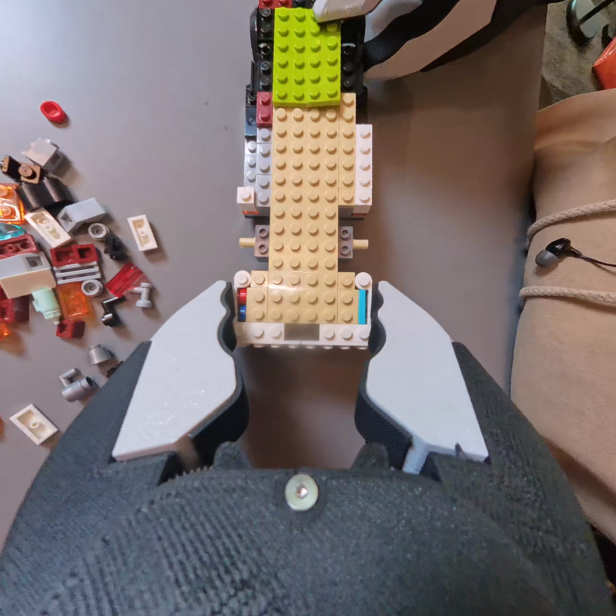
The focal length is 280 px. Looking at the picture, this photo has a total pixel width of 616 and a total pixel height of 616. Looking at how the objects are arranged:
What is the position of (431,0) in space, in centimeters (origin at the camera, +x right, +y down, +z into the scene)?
(6.4, -16.1, 14.2)

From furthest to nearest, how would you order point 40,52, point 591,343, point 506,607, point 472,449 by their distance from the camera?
1. point 591,343
2. point 40,52
3. point 472,449
4. point 506,607

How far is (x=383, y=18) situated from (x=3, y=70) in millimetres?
193

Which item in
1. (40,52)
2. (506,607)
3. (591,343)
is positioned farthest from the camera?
(591,343)

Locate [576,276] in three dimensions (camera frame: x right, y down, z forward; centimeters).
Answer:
(18.5, -2.2, 19.6)

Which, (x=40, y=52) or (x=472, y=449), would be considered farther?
(x=40, y=52)

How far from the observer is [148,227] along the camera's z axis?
0.131 metres

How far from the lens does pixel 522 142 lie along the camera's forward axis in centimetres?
23.9

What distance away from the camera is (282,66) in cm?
12.8

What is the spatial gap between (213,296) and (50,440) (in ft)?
0.335

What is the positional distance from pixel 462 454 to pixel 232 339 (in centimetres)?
7.9

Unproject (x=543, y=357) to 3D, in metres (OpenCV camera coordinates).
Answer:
(0.177, 0.037, 0.215)

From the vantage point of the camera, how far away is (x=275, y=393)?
0.164 metres

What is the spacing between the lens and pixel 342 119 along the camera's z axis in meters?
0.134

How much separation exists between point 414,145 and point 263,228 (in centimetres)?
14.0

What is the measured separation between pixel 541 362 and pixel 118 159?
30.3cm

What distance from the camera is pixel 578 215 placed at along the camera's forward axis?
197mm

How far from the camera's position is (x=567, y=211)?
202mm

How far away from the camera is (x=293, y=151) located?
0.432 feet

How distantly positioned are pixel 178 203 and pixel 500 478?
161mm

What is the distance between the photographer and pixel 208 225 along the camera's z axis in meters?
0.147

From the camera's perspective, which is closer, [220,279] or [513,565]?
[513,565]
